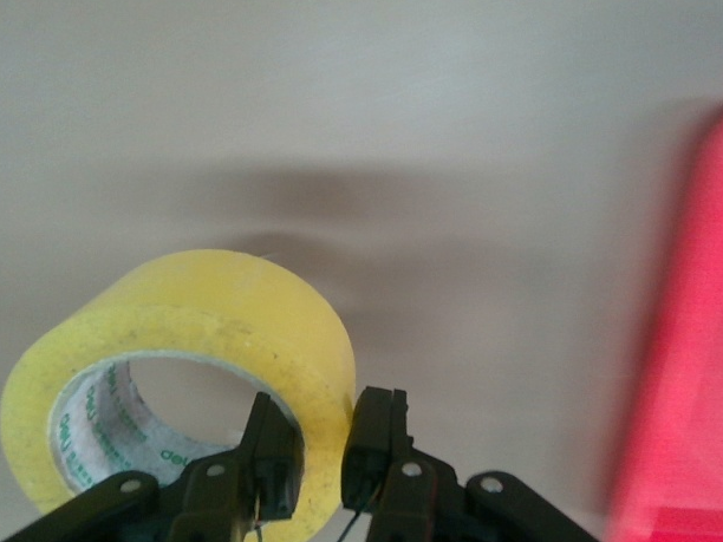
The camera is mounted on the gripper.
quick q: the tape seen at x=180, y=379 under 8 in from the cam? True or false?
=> false
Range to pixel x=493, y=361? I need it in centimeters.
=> 30.2 cm
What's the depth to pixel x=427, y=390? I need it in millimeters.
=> 310 mm
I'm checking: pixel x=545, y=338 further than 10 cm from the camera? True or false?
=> true
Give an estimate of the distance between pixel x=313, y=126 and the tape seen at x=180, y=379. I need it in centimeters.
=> 19.1 cm
